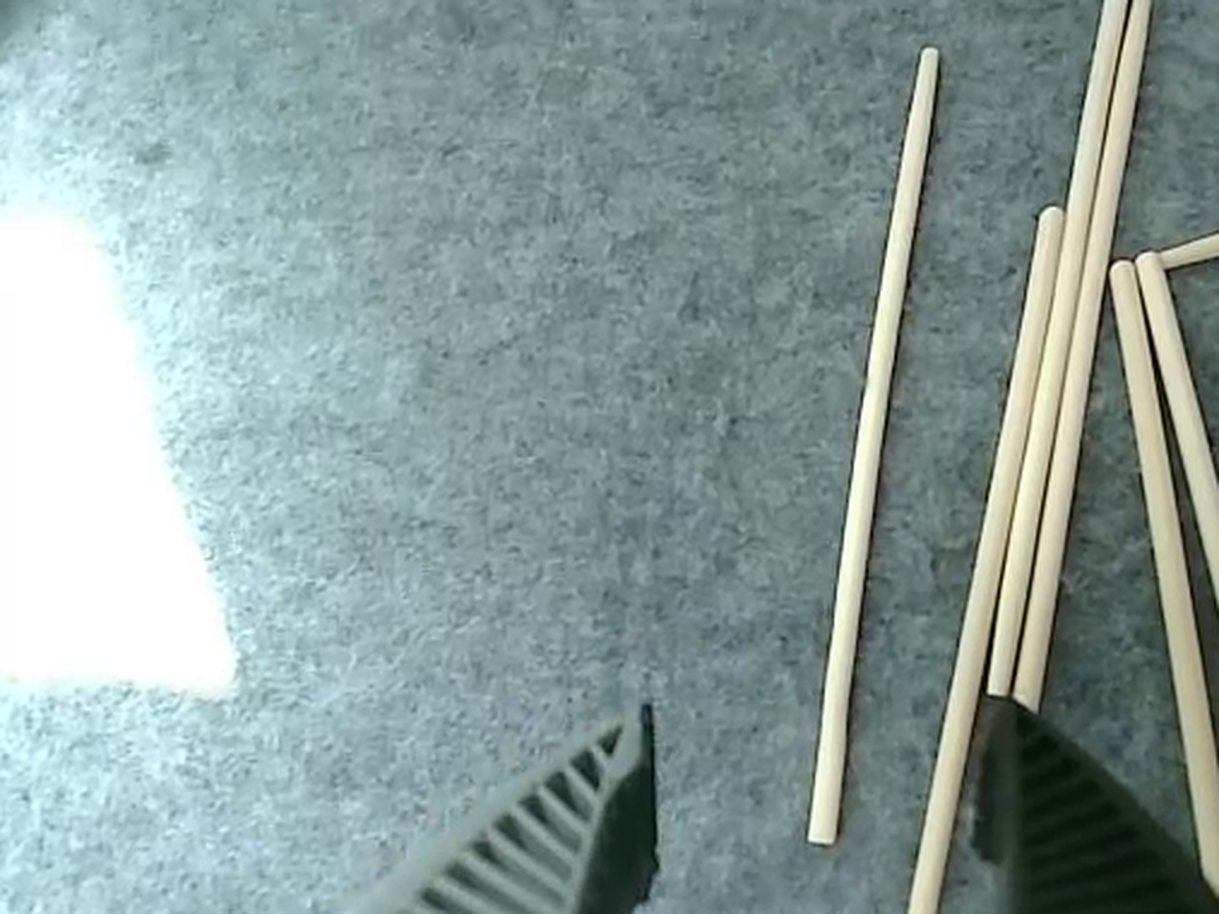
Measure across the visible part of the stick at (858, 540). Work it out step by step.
Actual size ~ 19.3 cm
Endpoints: (818, 843), (925, 49)
Size in the image = sqrt((925 - 818)**2 + (843 - 49)**2) = 801 px
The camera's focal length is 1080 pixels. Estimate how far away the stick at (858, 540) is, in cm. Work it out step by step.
Distance from the camera = focal length * actual size / size in the image = 1080 * 19.3 / 801 = 26.0 cm
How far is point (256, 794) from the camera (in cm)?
25.4
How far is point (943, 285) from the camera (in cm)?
25.8
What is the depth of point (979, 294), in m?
0.256
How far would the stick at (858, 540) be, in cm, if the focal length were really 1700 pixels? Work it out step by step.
Distance from the camera = focal length * actual size / size in the image = 1700 * 19.3 / 801 = 41.0 cm
